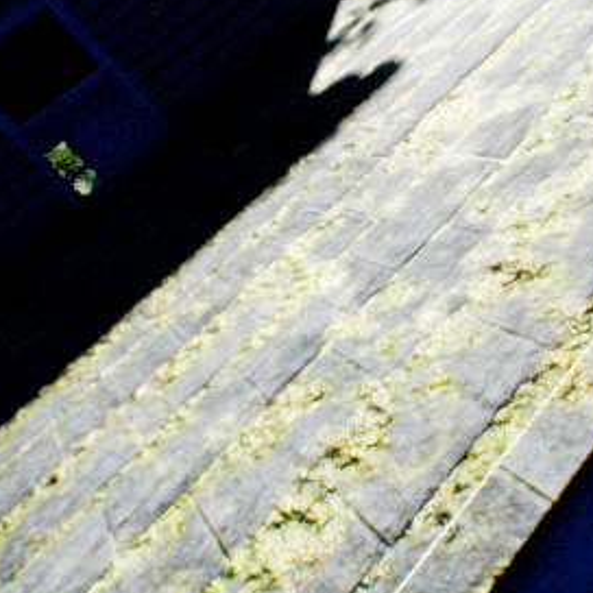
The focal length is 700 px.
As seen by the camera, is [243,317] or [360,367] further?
[243,317]

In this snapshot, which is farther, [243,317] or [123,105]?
[123,105]

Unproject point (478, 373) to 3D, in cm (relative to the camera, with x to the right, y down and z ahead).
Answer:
(46, 18, 174)

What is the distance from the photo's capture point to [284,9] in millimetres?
6279

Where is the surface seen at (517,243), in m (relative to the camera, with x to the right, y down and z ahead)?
(0.66, -0.16, 2.01)

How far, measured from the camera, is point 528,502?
4.65ft

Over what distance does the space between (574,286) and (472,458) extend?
1.69 feet

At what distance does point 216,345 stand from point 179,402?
252 mm

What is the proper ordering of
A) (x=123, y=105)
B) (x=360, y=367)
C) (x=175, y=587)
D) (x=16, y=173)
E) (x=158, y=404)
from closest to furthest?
(x=175, y=587)
(x=360, y=367)
(x=158, y=404)
(x=16, y=173)
(x=123, y=105)

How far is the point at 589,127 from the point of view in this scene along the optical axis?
219 centimetres

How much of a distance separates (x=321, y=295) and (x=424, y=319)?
0.55 metres

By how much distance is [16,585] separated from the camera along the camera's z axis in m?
2.40

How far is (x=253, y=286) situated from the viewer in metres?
2.90

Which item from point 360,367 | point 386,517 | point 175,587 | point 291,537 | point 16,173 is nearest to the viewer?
point 386,517

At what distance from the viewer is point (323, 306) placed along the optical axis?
8.02 ft

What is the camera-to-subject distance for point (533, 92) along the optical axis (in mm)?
2618

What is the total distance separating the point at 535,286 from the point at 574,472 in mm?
576

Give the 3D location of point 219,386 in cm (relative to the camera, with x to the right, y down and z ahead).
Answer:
(-24, 28, 250)

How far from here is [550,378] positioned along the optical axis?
159 centimetres

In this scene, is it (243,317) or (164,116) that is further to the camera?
(164,116)

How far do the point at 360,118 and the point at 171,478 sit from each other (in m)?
2.10

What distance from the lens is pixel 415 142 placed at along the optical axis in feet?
9.71

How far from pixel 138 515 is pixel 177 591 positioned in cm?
39
